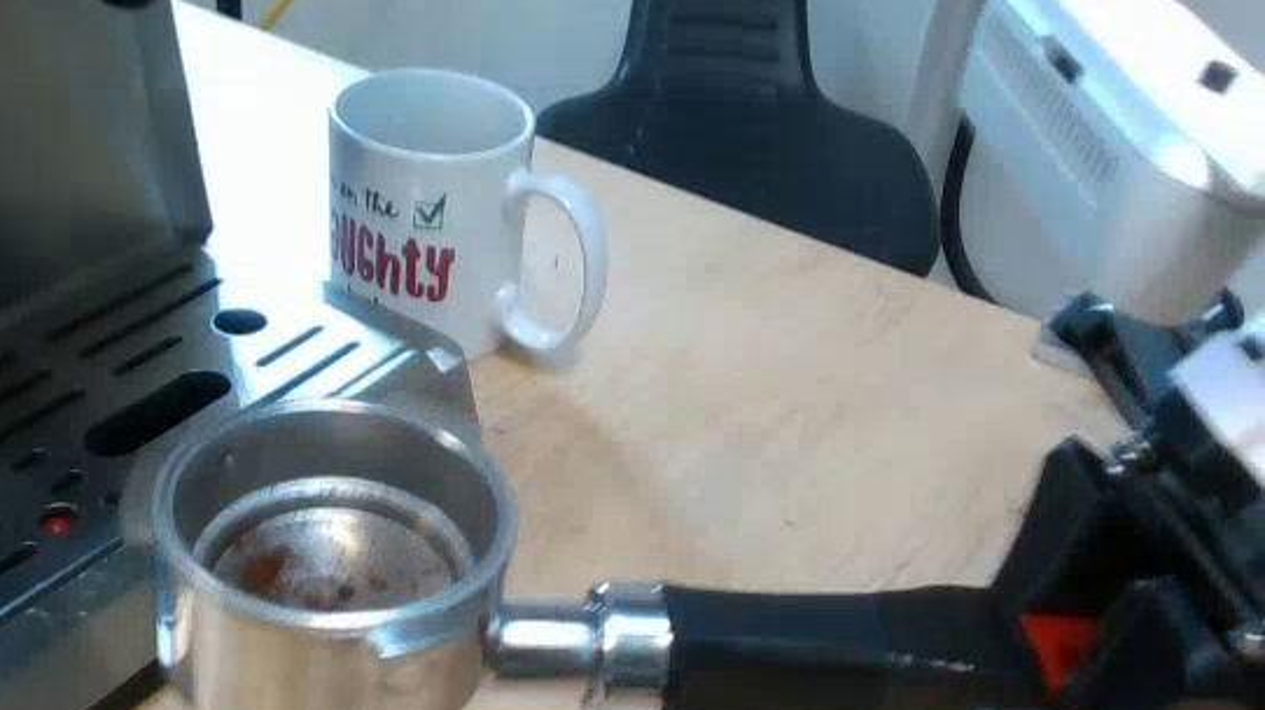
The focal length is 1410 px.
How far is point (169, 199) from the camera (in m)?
0.53
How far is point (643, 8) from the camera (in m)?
1.21
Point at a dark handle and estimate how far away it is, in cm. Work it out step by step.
Location: (895, 666)
Endpoints: (671, 667), (1035, 667)
Size in the image = 1035 − 671 = 364 px
Real size ≈ 6.7 cm
Distance from the camera = focal length × real size ÷ size in the image = 1410 × 6.7 ÷ 364 = 26.0 cm
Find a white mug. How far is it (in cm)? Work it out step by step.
Location: (395, 258)
Endpoints: (467, 75), (467, 356)
Size in the image = 356 − 75 = 281 px
Real size ≈ 11.5 cm
Distance from the camera = focal length × real size ÷ size in the image = 1410 × 11.5 ÷ 281 = 57.7 cm
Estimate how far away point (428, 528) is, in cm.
29.0
